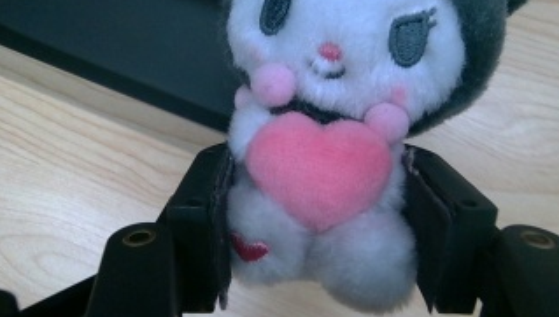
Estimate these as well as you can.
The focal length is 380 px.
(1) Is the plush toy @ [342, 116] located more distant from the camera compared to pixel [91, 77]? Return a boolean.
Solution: False
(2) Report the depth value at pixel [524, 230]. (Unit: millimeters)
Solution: About 72 mm.
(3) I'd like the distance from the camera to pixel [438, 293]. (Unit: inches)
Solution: About 3.0 in.
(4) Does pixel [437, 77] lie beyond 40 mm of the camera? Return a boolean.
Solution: True
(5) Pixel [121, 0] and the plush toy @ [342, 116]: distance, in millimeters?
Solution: About 167 mm.
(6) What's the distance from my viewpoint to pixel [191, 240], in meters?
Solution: About 0.075 m.
